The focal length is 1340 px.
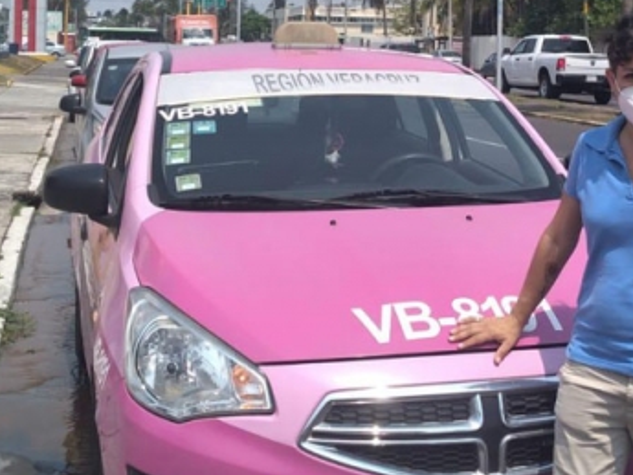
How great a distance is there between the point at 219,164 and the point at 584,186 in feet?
5.51

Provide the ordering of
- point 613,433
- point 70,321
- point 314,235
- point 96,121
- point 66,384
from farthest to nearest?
point 96,121, point 70,321, point 66,384, point 314,235, point 613,433

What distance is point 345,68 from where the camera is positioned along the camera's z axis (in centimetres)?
530

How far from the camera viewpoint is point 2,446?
5.99 metres

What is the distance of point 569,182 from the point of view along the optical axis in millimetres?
3638

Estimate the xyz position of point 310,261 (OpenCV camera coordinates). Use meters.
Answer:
(-0.02, 0.07, 3.99)

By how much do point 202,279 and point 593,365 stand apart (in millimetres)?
1156

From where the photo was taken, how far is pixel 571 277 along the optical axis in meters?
4.10

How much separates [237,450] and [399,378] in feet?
1.48

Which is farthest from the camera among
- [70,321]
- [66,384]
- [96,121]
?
[96,121]

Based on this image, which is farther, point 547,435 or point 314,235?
point 314,235

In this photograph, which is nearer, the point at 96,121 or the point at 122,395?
the point at 122,395

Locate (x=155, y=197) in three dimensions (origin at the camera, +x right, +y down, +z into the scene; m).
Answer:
(-0.55, -0.14, 4.57)

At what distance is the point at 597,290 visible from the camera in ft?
11.3

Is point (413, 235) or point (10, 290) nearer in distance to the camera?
point (413, 235)

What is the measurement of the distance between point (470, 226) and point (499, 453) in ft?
3.50

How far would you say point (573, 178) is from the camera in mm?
3606

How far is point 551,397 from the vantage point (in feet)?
11.7

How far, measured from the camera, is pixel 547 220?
4.49m

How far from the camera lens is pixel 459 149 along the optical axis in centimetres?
528

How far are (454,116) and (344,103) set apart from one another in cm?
49

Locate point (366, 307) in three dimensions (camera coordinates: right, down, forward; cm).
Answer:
(14, 19, 370)

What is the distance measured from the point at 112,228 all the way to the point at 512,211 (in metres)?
1.40
